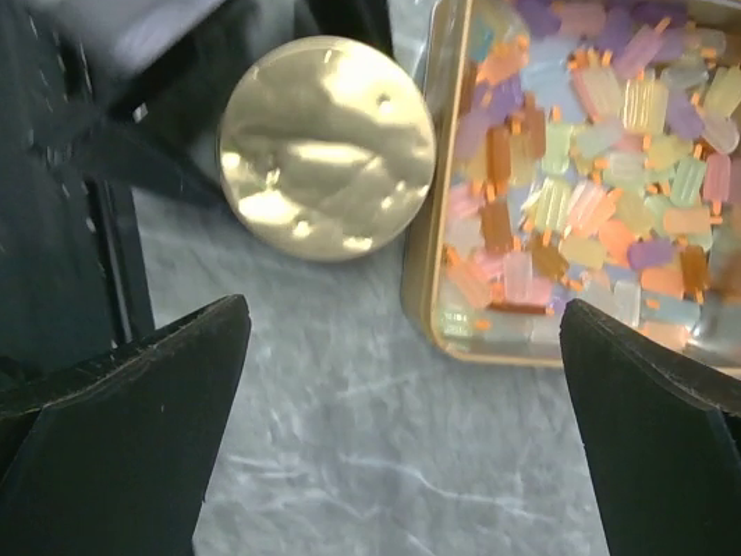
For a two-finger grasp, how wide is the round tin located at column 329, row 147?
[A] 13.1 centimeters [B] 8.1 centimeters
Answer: B
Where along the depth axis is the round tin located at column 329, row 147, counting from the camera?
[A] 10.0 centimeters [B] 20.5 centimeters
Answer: B
